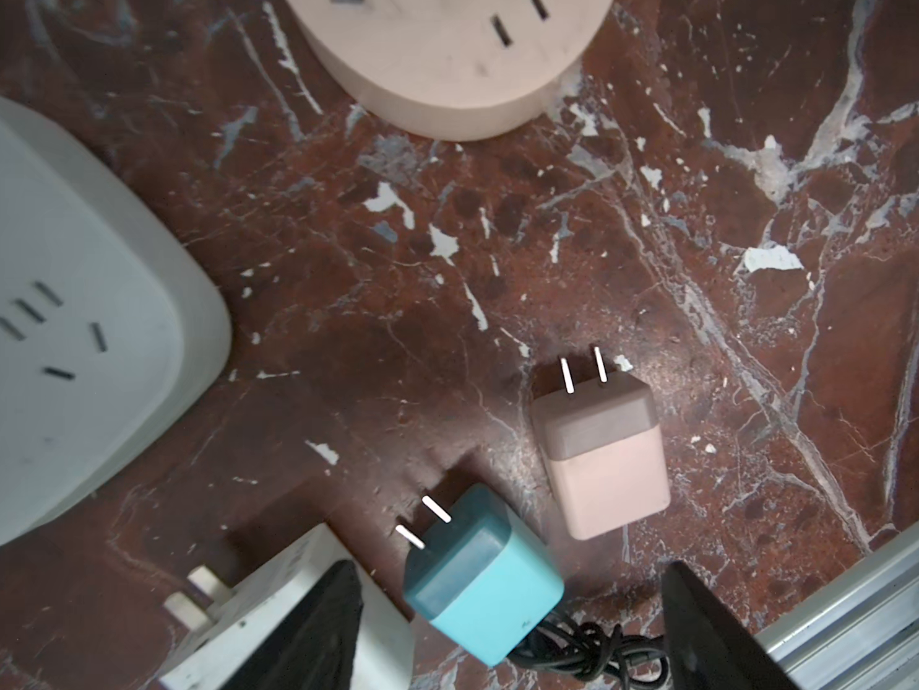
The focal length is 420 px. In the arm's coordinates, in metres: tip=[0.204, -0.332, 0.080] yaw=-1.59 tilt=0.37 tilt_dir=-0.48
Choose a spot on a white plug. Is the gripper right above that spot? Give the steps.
White plug: pixel (248, 629)
Where the gripper would land: (481, 463)
Offset right in the image ≈ -0.074 m
Offset up in the image ≈ -0.032 m
Image right, in the arm's axes = (cos(yaw), sin(yaw)) = (cos(-1.59), sin(-1.59)) = (-0.019, -1.000)
Image up, in the arm's axes = (-sin(yaw), cos(yaw)) = (1.000, -0.019)
Move = offset right * image right + offset up * image up = -0.074 * (-0.019, -1.000) + (-0.032) * (1.000, -0.019) = (-0.031, 0.075) m
Target = tip + move = (0.204, -0.332) + (-0.031, 0.075) = (0.173, -0.257) m
Distance to move = sqrt((-0.031)^2 + 0.075^2) = 0.081 m
Lined up (within 0.02 m)? 0.081 >= 0.02, so no
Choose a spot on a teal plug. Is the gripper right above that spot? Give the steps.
Teal plug: pixel (484, 592)
Where the gripper would land: (481, 463)
Offset right in the image ≈ -0.002 m
Offset up in the image ≈ -0.033 m
Image right, in the arm's axes = (cos(yaw), sin(yaw)) = (cos(-1.59), sin(-1.59)) = (-0.019, -1.000)
Image up, in the arm's axes = (-sin(yaw), cos(yaw)) = (1.000, -0.019)
Move = offset right * image right + offset up * image up = -0.002 * (-0.019, -1.000) + (-0.033) * (1.000, -0.019) = (-0.033, 0.003) m
Target = tip + move = (0.204, -0.332) + (-0.033, 0.003) = (0.171, -0.329) m
Distance to move = sqrt((-0.033)^2 + 0.003^2) = 0.033 m
Lined up (within 0.02 m)? 0.033 >= 0.02, so no
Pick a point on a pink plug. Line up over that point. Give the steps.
Pink plug: pixel (601, 470)
Where the gripper would land: (481, 463)
Offset right in the image ≈ 0.038 m
Offset up in the image ≈ 0.005 m
Image right, in the arm's axes = (cos(yaw), sin(yaw)) = (cos(-1.59), sin(-1.59)) = (-0.019, -1.000)
Image up, in the arm's axes = (-sin(yaw), cos(yaw)) = (1.000, -0.019)
Move = offset right * image right + offset up * image up = 0.038 * (-0.019, -1.000) + 0.005 * (1.000, -0.019) = (0.004, -0.038) m
Target = tip + move = (0.204, -0.332) + (0.004, -0.038) = (0.208, -0.370) m
Distance to move = sqrt(0.004^2 + (-0.038)^2) = 0.038 m
Lined up to begin with (within 0.02 m)? 0.038 >= 0.02, so no
